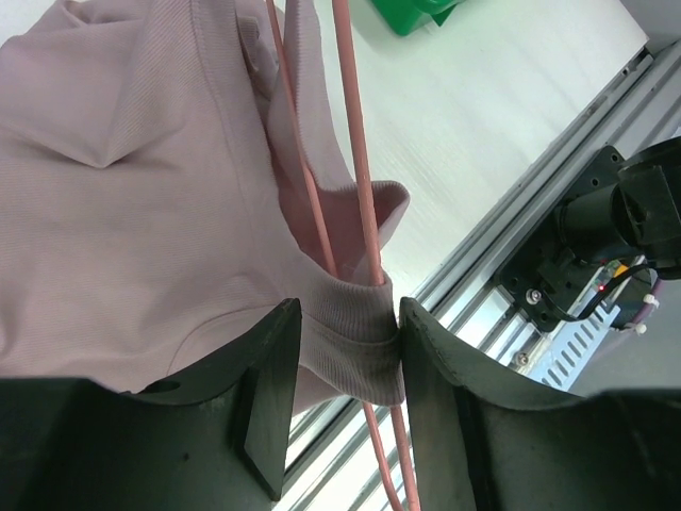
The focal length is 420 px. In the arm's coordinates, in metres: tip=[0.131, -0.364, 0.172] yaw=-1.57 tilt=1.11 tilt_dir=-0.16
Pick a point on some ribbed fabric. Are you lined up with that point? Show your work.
Ribbed fabric: pixel (156, 228)
Where the gripper would land if lowered vertically: (348, 309)
Offset right in the picture ~ -0.085 m
Offset up in the picture ~ 0.059 m
Picture right, in the arm's axes = (cos(yaw), sin(yaw)) = (cos(-1.57), sin(-1.57)) = (0.001, -1.000)
Picture up, in the arm's axes = (-sin(yaw), cos(yaw)) = (1.000, 0.001)
Move = offset right * picture right + offset up * picture up = -0.085 * (0.001, -1.000) + 0.059 * (1.000, 0.001) = (0.059, 0.085) m
Goal = tip + move = (0.131, -0.364) + (0.059, 0.085) = (0.190, -0.279) m
Distance to move = sqrt(0.059**2 + 0.085**2) = 0.103 m
Lined up (within 0.02 m)? 0.103 >= 0.02, so no
